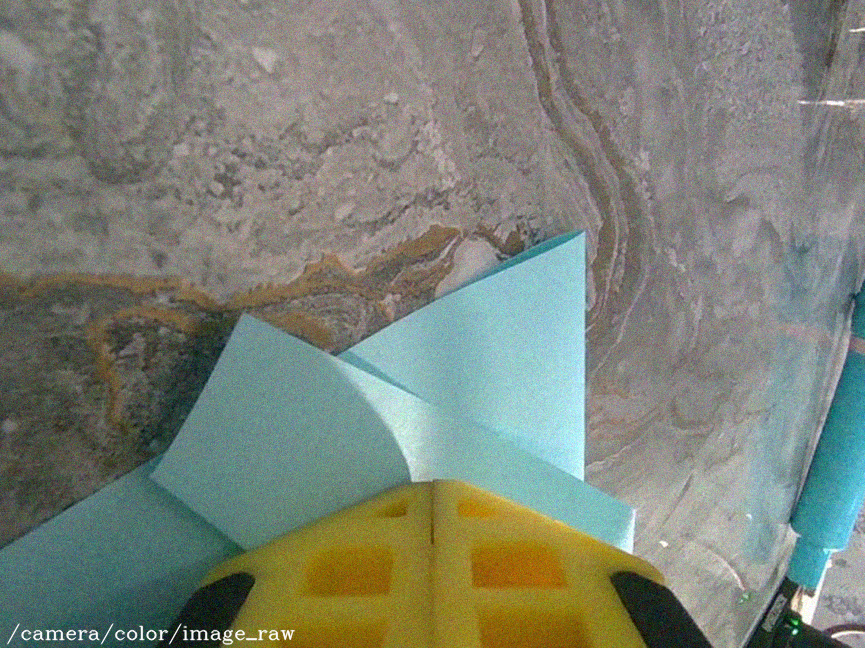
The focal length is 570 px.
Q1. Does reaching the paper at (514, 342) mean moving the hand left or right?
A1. Right

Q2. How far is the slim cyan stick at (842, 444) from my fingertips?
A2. Approx. 0.389 m

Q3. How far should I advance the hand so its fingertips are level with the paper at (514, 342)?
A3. Approx. 0.017 m

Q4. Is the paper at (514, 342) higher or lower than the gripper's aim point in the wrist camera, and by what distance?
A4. 0.022 m up

